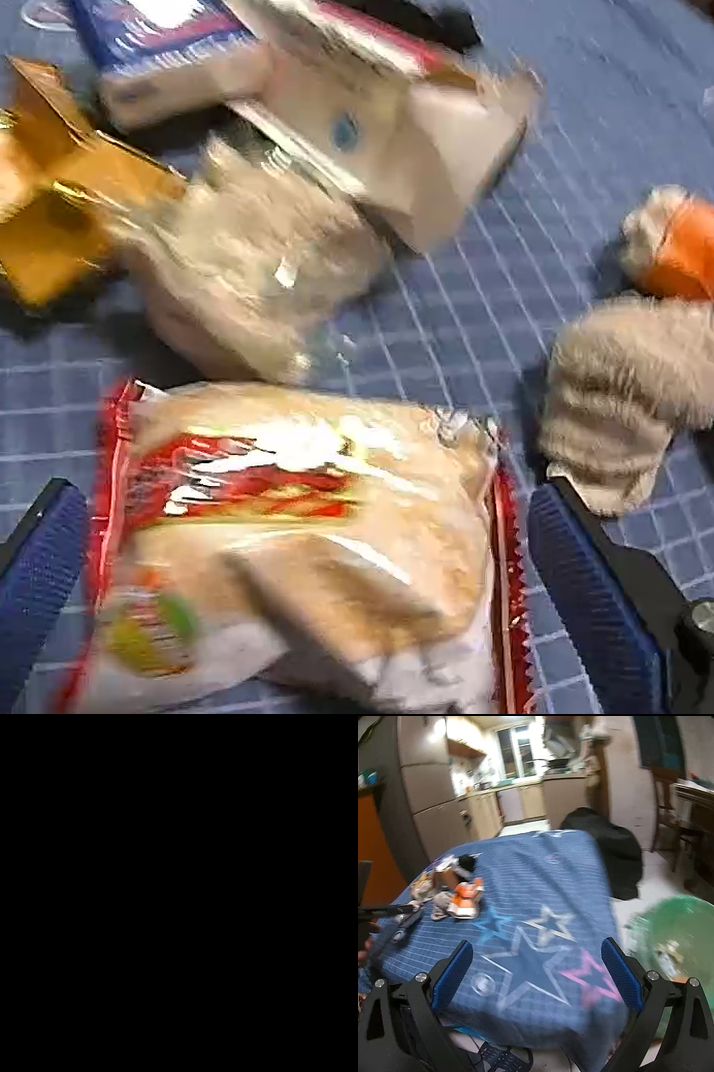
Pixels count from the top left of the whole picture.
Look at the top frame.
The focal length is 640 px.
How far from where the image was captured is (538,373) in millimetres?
201

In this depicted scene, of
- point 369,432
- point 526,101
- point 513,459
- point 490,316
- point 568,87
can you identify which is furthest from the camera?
point 568,87

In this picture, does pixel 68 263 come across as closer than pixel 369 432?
No

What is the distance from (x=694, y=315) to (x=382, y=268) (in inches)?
3.88

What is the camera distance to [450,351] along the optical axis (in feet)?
0.657

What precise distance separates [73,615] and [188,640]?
4.6 centimetres

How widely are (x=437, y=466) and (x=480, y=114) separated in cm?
9.4

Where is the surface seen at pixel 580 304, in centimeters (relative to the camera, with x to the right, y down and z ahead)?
(8.2, -1.8, 22.1)

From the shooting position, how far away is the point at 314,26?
7.55 inches

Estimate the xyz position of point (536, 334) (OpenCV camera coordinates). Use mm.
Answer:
(61, -7, 210)

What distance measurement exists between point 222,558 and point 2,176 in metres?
0.157

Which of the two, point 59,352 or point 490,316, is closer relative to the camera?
point 59,352

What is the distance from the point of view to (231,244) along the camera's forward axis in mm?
167

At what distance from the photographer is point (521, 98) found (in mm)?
159

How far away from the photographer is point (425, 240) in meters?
0.181

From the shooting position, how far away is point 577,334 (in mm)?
174

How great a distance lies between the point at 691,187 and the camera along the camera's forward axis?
0.283 m

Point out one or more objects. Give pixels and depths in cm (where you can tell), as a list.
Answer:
- clear plastic bag (261, 261)
- white carton (415, 126): 17.2 cm
- red-edged snack packet (301, 559): 11.5 cm
- blue box (157, 43): 19.4 cm
- grey crumpled cloth (632, 405): 17.0 cm
- gold wrapper (43, 198): 16.1 cm
